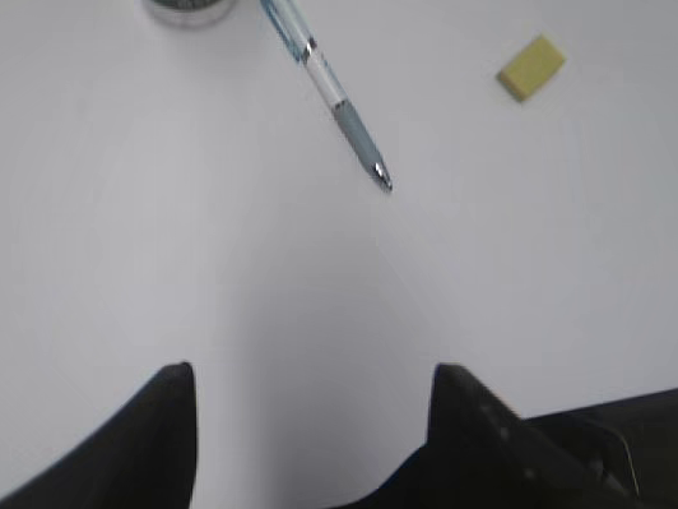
1. Is the yellow eraser closer to the left or right edge of the photo?
right
2. Of the two sideways gaps around the yellow eraser, is the gap to the left border the larger one?
yes
